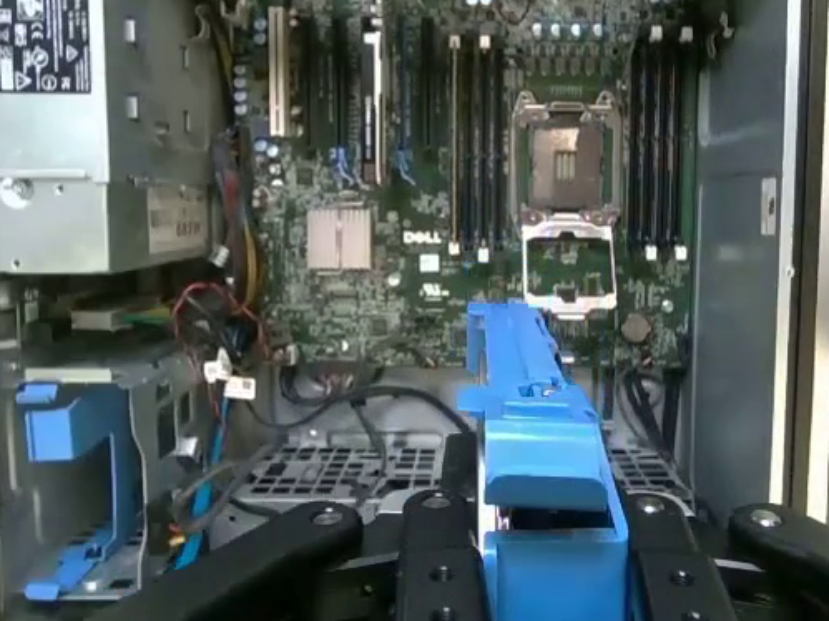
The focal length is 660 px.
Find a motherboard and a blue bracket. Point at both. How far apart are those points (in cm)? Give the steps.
Motherboard: pixel (466, 118), depth ≈ 46.1 cm
Blue bracket: pixel (552, 578), depth ≈ 10.0 cm
Offset across the image ≈ 14.8 cm
Depth offset = 46.1 - 10.0 = 36.1 cm
Distance = √(offset across the image² + depth offset²) = √(14.8² + 36.1²) = 39.0 cm
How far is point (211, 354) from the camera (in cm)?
42.7
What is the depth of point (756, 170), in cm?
37.1
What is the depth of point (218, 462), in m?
0.41
